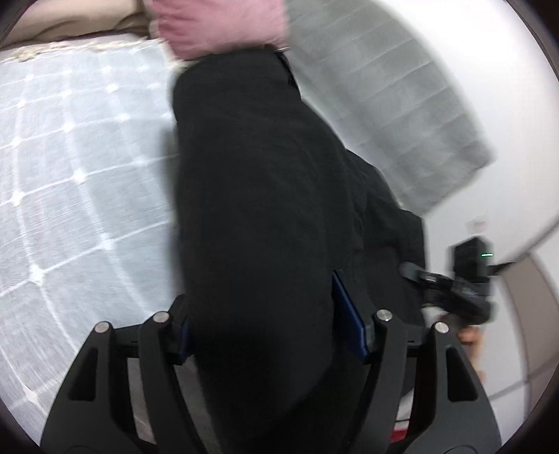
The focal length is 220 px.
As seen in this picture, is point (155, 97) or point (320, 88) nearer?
point (155, 97)

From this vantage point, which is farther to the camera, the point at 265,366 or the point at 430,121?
the point at 430,121

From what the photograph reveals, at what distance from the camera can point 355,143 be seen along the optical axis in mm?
783

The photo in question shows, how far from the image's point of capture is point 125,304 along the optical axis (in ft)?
0.380

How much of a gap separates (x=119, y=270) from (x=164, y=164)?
115mm

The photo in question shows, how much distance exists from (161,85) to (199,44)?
0.185 meters

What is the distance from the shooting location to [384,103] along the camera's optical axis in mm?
676

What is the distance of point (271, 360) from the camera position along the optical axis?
2.86 inches

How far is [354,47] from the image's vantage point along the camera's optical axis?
2.082ft

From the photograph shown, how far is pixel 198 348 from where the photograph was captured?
76 mm

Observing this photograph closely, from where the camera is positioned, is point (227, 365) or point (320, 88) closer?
point (227, 365)

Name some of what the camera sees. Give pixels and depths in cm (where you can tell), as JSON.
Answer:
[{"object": "pink cushion", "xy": [219, 24]}, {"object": "white bedspread", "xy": [70, 167]}, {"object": "grey quilted blanket", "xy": [391, 115], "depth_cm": 68.3}]

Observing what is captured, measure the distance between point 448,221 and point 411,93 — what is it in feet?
1.860

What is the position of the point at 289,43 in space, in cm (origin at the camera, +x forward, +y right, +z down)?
(73.5, 8.6, -82.9)

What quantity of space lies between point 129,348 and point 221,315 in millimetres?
42

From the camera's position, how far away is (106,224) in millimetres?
129

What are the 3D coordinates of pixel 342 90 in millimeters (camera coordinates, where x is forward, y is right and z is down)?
(730, 296, -542)

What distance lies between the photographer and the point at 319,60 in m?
0.719
